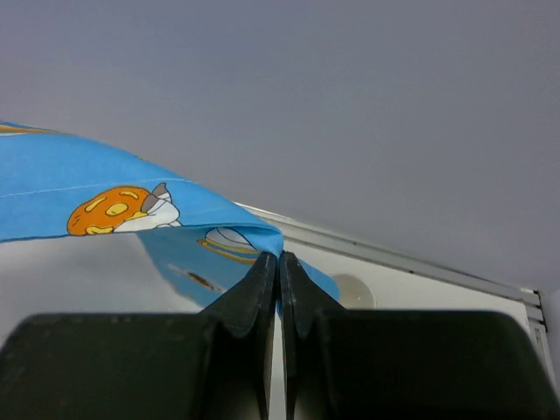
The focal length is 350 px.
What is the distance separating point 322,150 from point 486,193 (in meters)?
0.237

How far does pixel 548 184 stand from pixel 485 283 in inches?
10.57

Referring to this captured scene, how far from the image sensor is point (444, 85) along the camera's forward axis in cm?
36.9

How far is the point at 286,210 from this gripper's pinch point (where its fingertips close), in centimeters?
48.4

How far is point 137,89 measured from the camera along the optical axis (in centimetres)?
48.5

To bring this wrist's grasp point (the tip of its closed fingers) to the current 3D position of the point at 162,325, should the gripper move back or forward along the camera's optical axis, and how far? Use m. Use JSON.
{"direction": "back", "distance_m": 0.113}

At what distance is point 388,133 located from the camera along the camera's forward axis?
0.439m

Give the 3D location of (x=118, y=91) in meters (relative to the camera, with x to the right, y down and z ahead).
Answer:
(-0.231, -0.171, 0.498)

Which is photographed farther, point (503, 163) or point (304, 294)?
point (503, 163)

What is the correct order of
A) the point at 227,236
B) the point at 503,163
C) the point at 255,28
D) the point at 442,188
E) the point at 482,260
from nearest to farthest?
1. the point at 227,236
2. the point at 255,28
3. the point at 503,163
4. the point at 442,188
5. the point at 482,260

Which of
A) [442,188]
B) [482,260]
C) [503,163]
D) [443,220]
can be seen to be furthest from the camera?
[482,260]

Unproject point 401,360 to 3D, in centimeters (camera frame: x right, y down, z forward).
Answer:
(1.1, 1.4, 3.1)

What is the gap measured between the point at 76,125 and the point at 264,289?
2.012ft

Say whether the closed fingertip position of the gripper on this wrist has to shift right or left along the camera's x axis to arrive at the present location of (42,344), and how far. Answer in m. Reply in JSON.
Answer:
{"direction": "left", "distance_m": 0.022}

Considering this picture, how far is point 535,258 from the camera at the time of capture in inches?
22.00

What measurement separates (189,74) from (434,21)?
0.947 ft

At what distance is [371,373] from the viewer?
0.033 metres

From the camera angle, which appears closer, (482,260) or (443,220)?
(443,220)

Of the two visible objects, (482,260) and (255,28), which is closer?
(255,28)

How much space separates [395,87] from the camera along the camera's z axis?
38.5cm

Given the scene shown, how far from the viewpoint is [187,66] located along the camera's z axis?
0.433m

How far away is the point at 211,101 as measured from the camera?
47.0 cm

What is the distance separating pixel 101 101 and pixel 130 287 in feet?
0.980

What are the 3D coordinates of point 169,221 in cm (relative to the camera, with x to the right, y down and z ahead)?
(-5.2, 0.6, 16.7)

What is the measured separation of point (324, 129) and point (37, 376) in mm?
455

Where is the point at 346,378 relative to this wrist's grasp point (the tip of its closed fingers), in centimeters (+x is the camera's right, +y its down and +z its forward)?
(0.7, -0.3, -11.3)

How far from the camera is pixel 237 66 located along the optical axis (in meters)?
0.416
